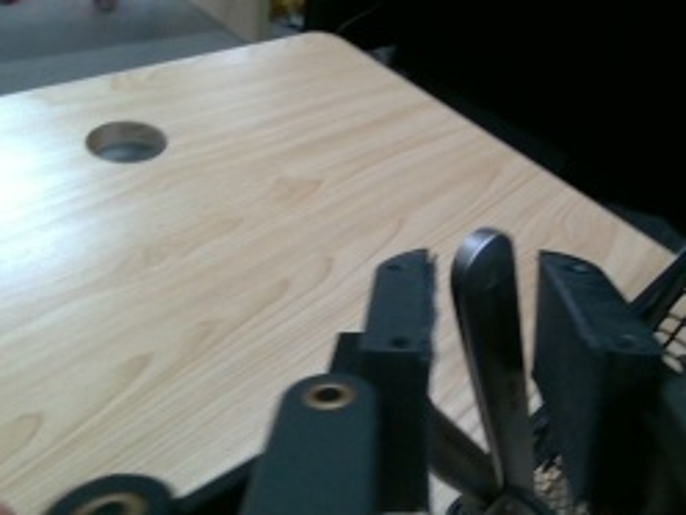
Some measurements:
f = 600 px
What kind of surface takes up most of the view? It is a light wood-grain tabletop.
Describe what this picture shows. A dark gripper has its two jaws on either side of an upright, rounded metal piece, beside a black mesh container on a light wood-grain table with a round hole in it.
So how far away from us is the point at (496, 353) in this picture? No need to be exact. Close to 8 cm.
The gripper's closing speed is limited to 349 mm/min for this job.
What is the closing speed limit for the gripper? 349 mm/min
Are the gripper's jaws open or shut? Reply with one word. Open
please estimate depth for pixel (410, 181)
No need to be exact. It's 43 cm away.
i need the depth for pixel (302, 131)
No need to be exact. It's 46 cm away.
